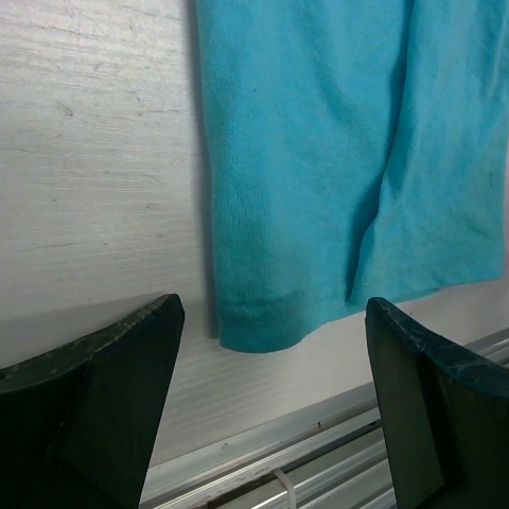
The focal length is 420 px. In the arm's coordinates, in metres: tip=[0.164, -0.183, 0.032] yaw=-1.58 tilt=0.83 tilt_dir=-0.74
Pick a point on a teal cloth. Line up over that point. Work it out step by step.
Teal cloth: at (358, 113)
Spot straight below the gripper: (258, 298)
Offset right in the picture ≈ 0.054 m
Offset up in the picture ≈ 0.067 m
Picture right, in the arm's axes = (cos(yaw), sin(yaw)) = (cos(-1.58), sin(-1.58)) = (-0.009, -1.000)
Picture up, in the arm's axes = (-sin(yaw), cos(yaw)) = (1.000, -0.009)
Move = offset right · picture right + offset up · picture up = 0.054 · (-0.009, -1.000) + 0.067 · (1.000, -0.009) = (0.067, -0.055) m
Target = tip + move = (0.164, -0.183) + (0.067, -0.055) = (0.231, -0.238) m
Distance to move = √(0.067² + (-0.055)²) = 0.087 m
Lined up before moving (within 0.02 m)? 0.087 ≥ 0.02, so no
